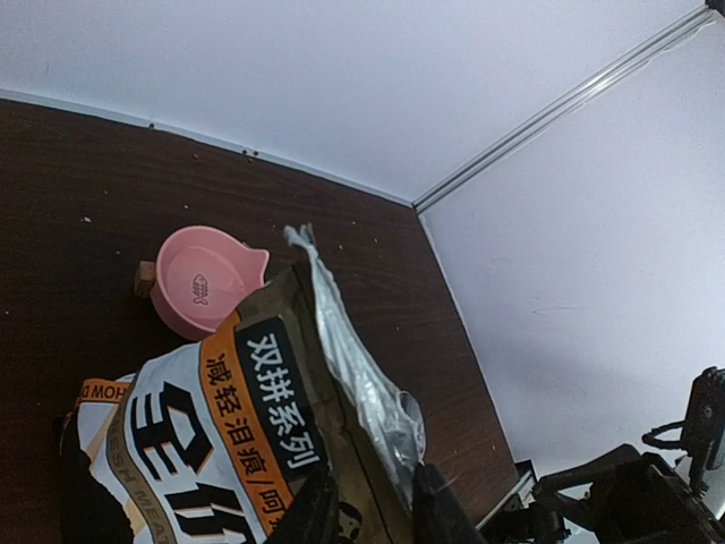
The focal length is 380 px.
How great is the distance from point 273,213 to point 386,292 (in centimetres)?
25.0

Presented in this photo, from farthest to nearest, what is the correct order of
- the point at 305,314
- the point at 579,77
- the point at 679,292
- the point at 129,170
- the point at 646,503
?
the point at 579,77 > the point at 679,292 > the point at 129,170 > the point at 646,503 > the point at 305,314

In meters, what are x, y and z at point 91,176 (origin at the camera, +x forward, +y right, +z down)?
(0.364, -0.339, -0.129)

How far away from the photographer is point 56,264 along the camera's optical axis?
29.6 cm

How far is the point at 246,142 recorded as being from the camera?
1.974 feet

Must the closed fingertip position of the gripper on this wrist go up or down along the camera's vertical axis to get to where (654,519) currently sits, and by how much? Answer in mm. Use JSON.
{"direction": "down", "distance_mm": 91}

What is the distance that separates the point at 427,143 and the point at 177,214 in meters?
0.55

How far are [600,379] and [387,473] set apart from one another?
0.78 m

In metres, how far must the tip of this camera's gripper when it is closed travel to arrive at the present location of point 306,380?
0.04

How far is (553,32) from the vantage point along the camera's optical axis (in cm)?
56.6

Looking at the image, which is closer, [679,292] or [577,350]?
[679,292]

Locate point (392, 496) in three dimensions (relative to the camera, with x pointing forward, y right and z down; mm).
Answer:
(93, 6, 58)

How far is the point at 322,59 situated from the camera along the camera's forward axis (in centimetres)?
50.9

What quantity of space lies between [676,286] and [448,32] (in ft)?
2.12

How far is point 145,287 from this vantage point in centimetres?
33.9

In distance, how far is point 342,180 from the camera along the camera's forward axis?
30.45 inches

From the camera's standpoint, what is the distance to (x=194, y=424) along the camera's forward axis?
0.13 meters

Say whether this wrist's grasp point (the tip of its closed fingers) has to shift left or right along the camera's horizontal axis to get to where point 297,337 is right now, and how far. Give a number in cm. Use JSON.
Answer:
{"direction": "left", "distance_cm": 2.5}

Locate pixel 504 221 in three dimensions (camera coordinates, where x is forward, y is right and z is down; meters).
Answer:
(0.861, 0.315, -0.146)

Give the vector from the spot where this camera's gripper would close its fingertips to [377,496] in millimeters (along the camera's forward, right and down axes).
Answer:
(4, 1, 8)

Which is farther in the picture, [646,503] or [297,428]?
[646,503]

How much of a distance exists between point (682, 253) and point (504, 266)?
0.41 meters

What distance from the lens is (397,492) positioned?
9.2 cm

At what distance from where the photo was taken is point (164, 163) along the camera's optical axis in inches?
18.05

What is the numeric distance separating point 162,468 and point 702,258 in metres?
0.88

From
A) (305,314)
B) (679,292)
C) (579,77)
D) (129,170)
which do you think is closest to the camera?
(305,314)

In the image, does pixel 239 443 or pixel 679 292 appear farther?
pixel 679 292
